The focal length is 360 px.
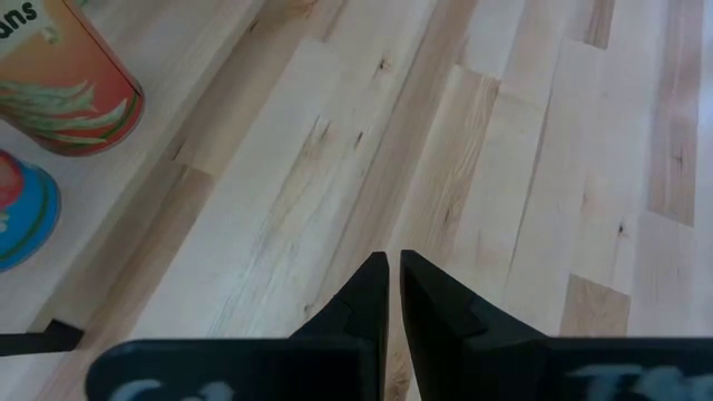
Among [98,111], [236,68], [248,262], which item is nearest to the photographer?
[98,111]

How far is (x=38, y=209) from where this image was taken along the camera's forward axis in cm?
18.7

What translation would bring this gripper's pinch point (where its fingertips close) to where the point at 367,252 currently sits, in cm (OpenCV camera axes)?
(-0.5, 1.5, 14.5)

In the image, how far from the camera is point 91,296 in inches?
9.03

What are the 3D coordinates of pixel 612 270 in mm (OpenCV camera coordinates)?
(187, 49, 264)

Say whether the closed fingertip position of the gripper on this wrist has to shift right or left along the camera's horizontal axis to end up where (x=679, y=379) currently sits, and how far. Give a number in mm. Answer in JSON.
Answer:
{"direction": "right", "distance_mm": 22}

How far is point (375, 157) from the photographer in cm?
28.0

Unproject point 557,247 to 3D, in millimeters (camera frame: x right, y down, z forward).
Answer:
(147, 32, 267)

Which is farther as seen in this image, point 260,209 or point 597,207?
point 597,207

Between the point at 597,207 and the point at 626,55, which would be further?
the point at 626,55

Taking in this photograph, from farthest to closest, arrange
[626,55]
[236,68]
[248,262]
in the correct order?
[626,55] > [236,68] > [248,262]

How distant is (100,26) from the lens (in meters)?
0.247

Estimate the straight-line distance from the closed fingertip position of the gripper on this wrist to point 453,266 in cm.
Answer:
15.9

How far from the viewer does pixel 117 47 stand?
24.2cm

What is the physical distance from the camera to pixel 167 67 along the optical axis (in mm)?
240

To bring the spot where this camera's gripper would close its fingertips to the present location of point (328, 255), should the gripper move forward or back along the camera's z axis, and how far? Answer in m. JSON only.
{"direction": "forward", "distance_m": 0.142}

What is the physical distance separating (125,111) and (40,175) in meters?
0.055

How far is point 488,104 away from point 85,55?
0.277 m

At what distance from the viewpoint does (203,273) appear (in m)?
0.240

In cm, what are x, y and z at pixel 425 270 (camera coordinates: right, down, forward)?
(1.6, 1.6, 9.0)

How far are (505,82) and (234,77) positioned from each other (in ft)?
0.759

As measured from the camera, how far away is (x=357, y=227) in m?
0.260

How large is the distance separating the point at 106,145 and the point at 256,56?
142 millimetres

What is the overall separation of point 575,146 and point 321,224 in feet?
0.723

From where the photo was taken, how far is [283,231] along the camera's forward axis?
0.836ft

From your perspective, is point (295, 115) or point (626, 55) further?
point (626, 55)

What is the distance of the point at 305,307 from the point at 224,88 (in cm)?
18.5
